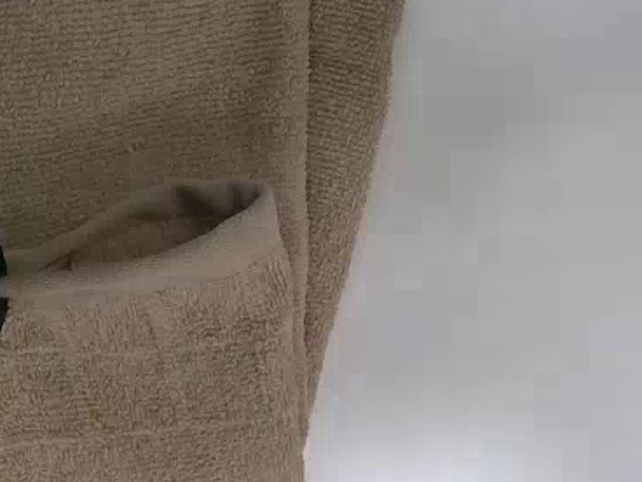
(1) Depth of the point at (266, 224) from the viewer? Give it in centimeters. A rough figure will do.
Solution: 23
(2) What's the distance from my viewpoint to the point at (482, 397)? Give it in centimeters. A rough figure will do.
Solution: 32
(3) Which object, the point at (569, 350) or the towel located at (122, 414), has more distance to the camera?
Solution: point at (569, 350)
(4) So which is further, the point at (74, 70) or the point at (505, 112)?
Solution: point at (505, 112)
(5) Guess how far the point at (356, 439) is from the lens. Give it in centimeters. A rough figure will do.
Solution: 30
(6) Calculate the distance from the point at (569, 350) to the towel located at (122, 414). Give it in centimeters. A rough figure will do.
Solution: 21
